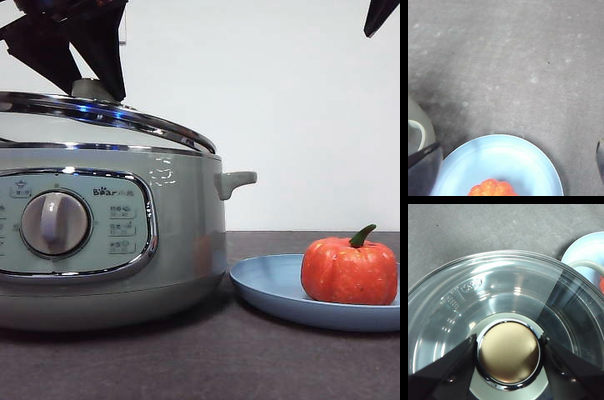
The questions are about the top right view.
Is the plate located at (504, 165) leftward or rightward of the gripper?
left
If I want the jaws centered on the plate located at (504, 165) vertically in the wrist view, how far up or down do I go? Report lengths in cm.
down: 15.3 centimetres
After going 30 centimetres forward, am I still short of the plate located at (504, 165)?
no
